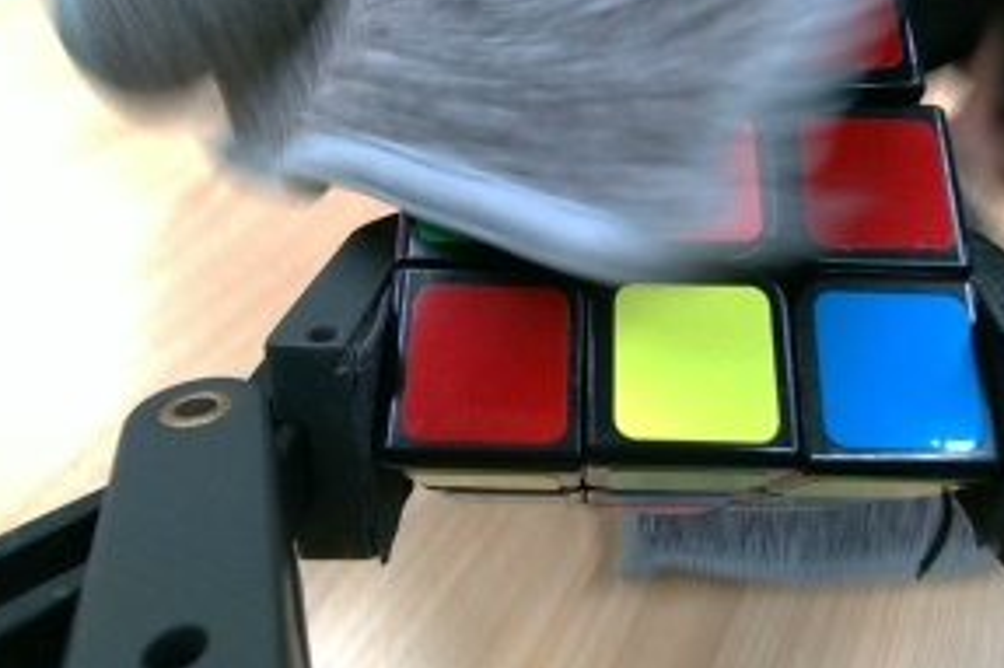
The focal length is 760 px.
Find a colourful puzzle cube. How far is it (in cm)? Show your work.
Location: (680, 358)
Edge pixels: (392, 323), (964, 241)
Size in pixels = √((964 − 392)² + (323 − 241)²) = 578 px
Real size ≈ 6.5 cm
Distance = focal length × real size ÷ size in pixels = 760 × 6.5 ÷ 578 = 8.5 cm
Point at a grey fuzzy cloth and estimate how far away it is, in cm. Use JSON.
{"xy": [540, 26], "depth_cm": 8.1}
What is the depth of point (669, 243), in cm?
8.3
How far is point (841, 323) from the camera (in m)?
0.08
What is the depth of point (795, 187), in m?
0.09
